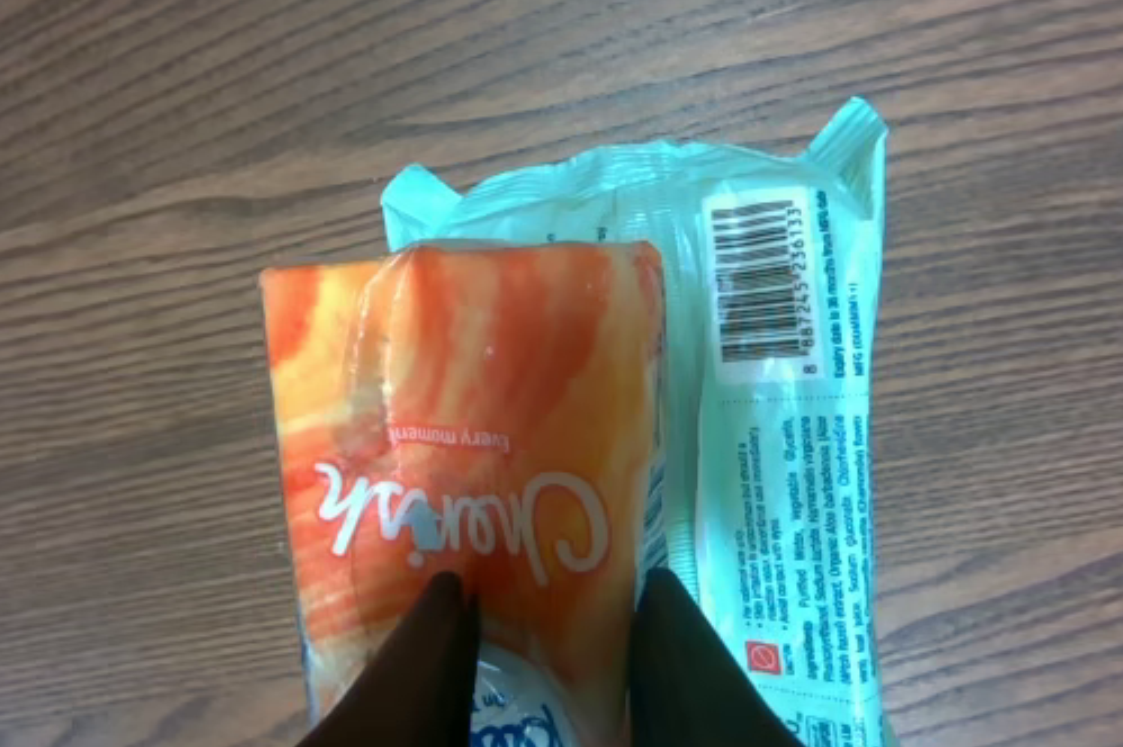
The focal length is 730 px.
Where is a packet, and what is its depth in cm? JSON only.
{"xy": [466, 361], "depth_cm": 8.7}
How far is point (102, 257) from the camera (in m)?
0.231
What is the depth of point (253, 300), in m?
0.227
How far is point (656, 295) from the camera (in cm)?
8.9
